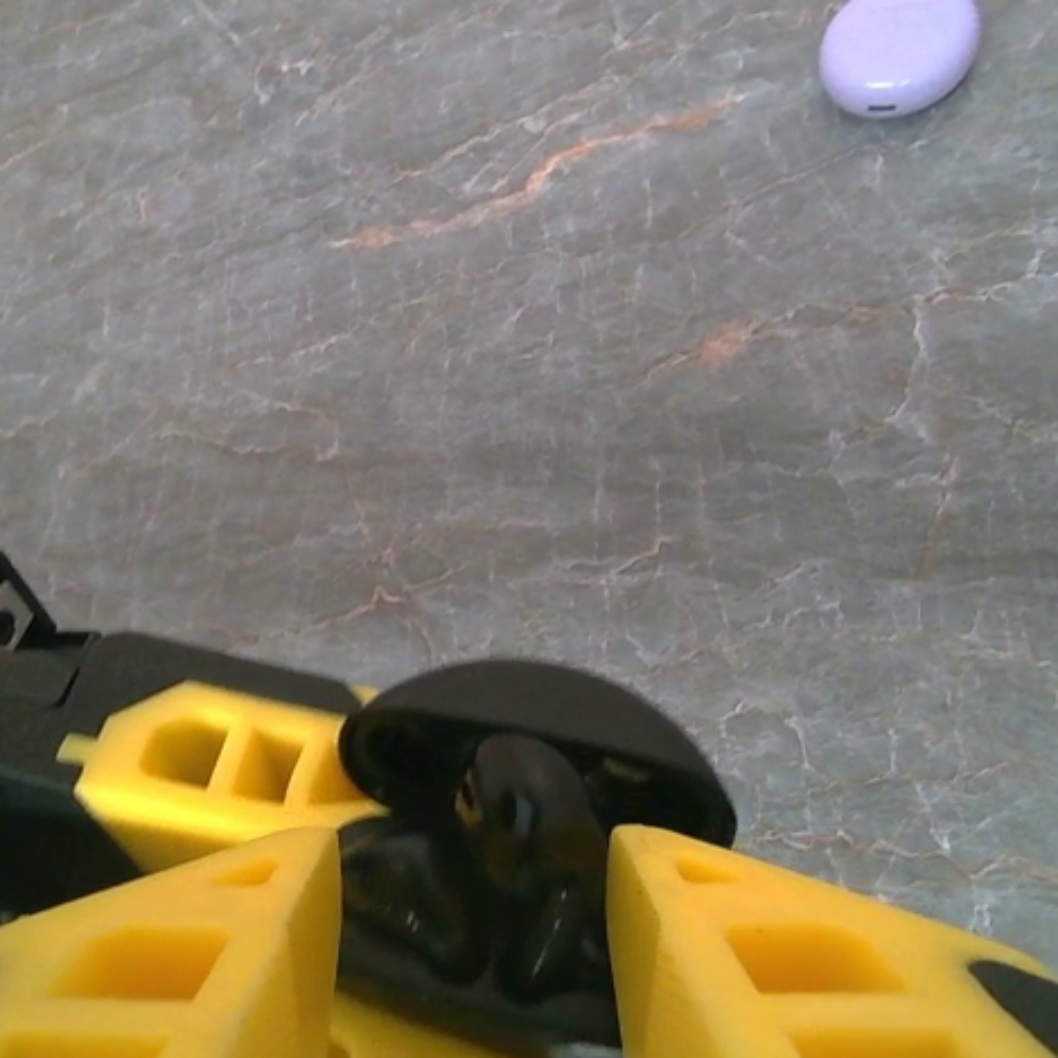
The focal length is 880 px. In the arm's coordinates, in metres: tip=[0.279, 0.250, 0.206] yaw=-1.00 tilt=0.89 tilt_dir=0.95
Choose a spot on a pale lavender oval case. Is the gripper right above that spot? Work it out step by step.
Pale lavender oval case: at (896, 57)
Spot straight below the gripper: (494, 865)
Error right in the image ~ 0.078 m
Error up in the image ~ 0.249 m
Image right, in the arm's axes = (cos(yaw), sin(yaw)) = (cos(-1.00), sin(-1.00)) = (0.540, -0.841)
Image up, in the arm's axes = (-sin(yaw), cos(yaw)) = (0.841, 0.540)
Move = error right * image right + error up * image up = 0.078 * (0.540, -0.841) + 0.249 * (0.841, 0.540) = (0.252, 0.069) m
New position = tip + move = (0.279, 0.250) + (0.252, 0.069) = (0.531, 0.319) m
Distance to move = sqrt(0.252**2 + 0.069**2) = 0.261 m
Lined up (within 0.02 m)? 0.261 >= 0.02, so no
